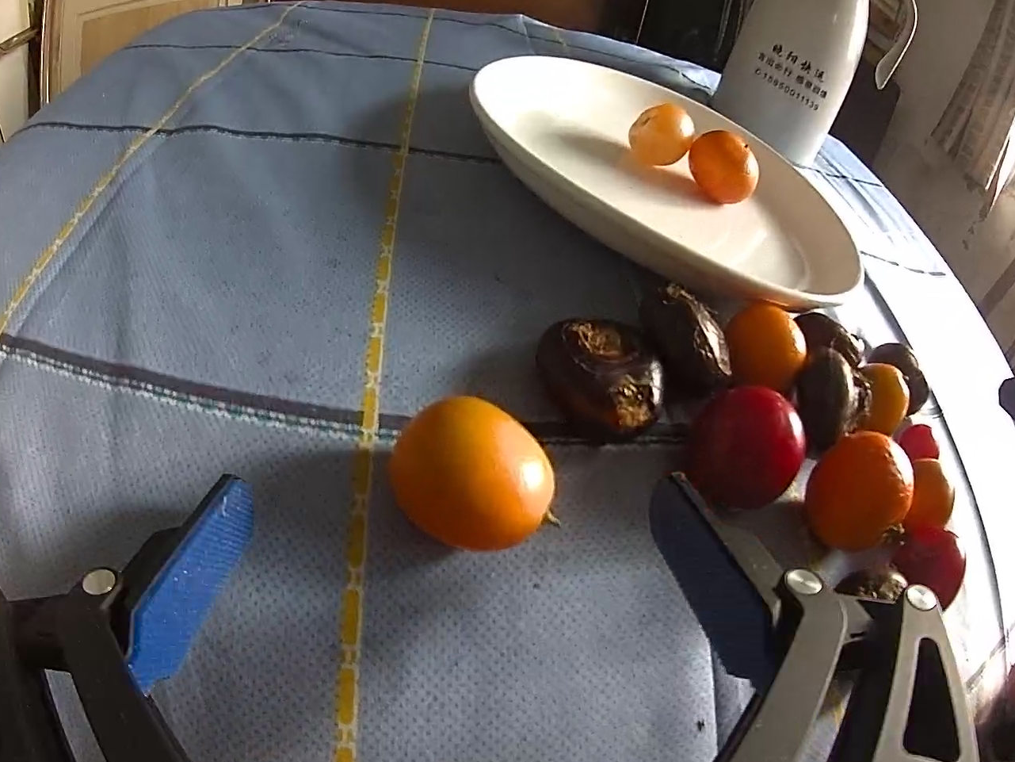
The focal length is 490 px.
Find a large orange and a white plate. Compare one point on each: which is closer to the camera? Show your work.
Large orange: pixel (468, 475), depth ≈ 10.4 cm
White plate: pixel (557, 120), depth ≈ 28.7 cm
Comparison: 10.4 < 28.7
Answer: large orange
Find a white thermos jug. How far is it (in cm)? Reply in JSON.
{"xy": [799, 46], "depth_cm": 31.9}
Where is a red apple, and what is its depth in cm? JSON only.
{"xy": [745, 453], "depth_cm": 12.4}
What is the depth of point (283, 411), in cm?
14.0
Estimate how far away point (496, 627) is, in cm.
10.9
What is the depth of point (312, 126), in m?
0.252
